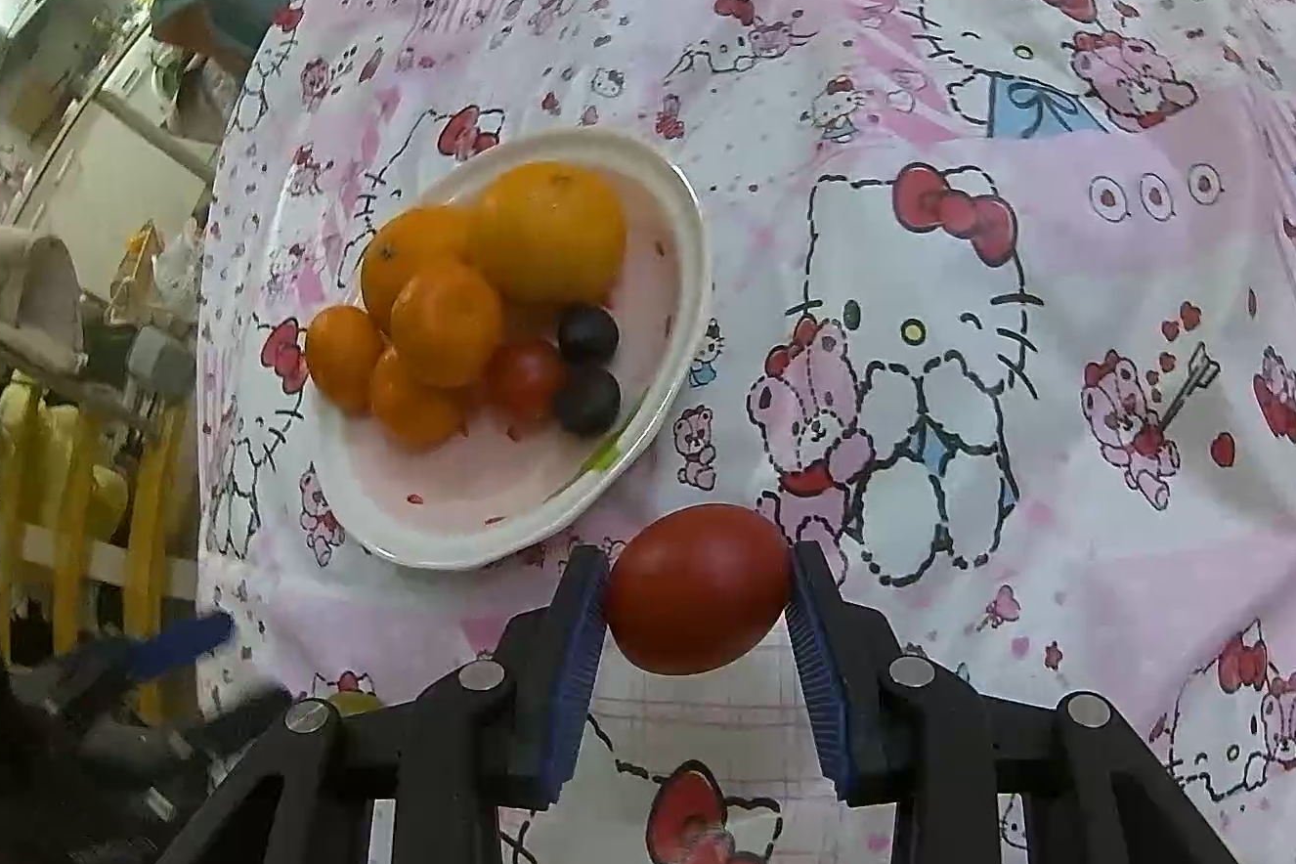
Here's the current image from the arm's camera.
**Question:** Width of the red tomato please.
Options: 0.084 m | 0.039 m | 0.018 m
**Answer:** 0.039 m

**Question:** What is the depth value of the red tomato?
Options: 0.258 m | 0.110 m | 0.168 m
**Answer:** 0.110 m

